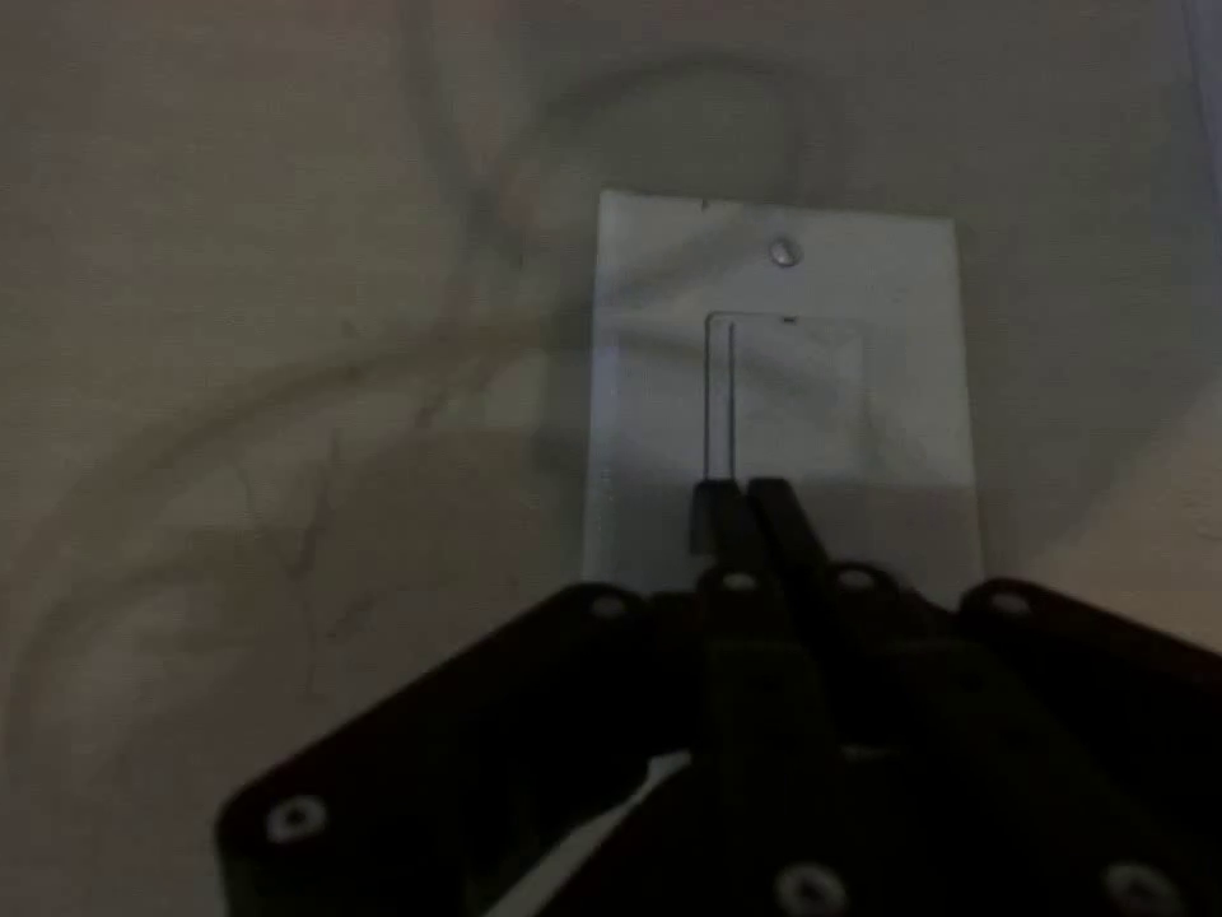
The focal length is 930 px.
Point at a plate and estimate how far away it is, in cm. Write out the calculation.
Location: (644, 383)
Opposite edges: (590, 390), (968, 399)
Size in pixels = sqrt((968 - 590)^2 + (399 - 390)^2) = 378 px
Actual size: about 8.1 cm
Depth = focal length * actual size / size in pixels = 930 * 8.1 / 378 = 19.9 cm
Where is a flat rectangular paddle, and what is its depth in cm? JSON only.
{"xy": [803, 395], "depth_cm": 19.7}
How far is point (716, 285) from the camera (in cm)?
20.2
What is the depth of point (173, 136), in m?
0.201
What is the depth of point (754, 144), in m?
0.213
